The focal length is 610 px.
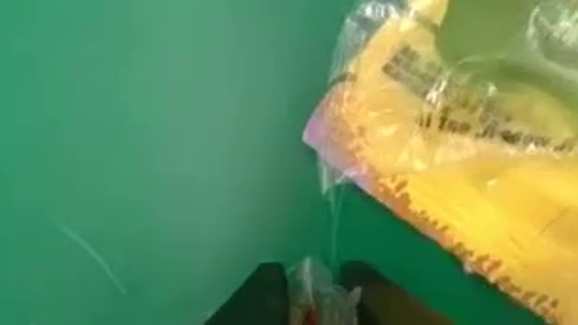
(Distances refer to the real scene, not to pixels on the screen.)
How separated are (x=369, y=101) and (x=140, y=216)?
4.8 centimetres

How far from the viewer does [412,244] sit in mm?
112

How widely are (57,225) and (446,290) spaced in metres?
0.075

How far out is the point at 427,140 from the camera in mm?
103

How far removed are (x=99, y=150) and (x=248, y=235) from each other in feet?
0.111

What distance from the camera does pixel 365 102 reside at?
0.346 feet

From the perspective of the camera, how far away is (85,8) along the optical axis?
11.9cm

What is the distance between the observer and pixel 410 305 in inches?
3.42

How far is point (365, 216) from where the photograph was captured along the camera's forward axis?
0.113m

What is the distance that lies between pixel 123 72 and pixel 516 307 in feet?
0.276

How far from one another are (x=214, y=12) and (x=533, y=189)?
64mm

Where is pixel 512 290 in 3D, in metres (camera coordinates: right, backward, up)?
(0.038, -0.106, -0.022)

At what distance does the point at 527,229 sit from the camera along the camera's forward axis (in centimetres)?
10.4

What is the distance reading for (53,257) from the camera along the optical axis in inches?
4.62

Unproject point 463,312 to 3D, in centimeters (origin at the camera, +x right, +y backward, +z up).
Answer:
(3.1, -11.1, -2.7)

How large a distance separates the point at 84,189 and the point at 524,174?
80 mm

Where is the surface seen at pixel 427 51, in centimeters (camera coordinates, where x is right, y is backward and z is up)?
(2.2, -10.3, 1.8)

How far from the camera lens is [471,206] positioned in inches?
4.16
